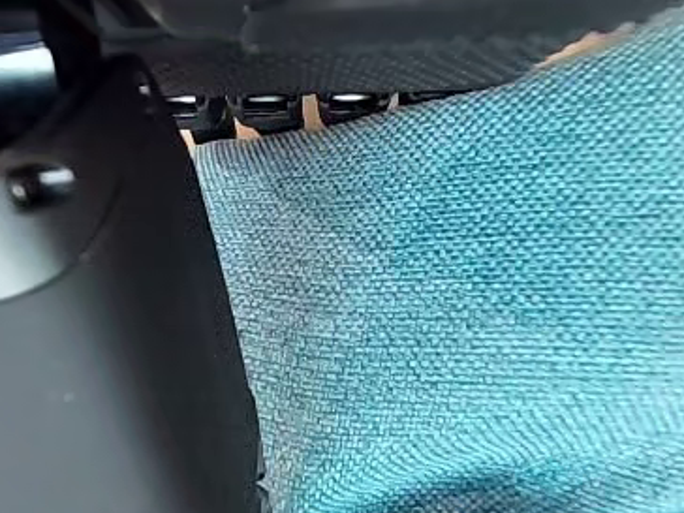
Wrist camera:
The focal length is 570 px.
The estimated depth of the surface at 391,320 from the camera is 8 cm.
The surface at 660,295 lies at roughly 8 cm from the camera.
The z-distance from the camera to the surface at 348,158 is 9 cm.
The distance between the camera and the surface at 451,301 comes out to 8 cm.
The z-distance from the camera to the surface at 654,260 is 7 cm.
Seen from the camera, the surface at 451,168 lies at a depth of 8 cm.
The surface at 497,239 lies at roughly 8 cm from the camera.
